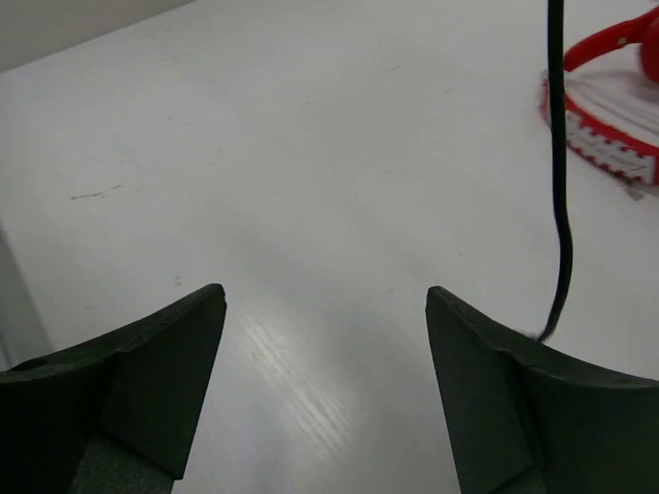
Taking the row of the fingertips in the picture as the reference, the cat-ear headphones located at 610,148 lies above it.
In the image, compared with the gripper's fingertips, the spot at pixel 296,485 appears lower.
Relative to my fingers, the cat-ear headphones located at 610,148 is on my right.
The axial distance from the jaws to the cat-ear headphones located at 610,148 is 16.6 centimeters.
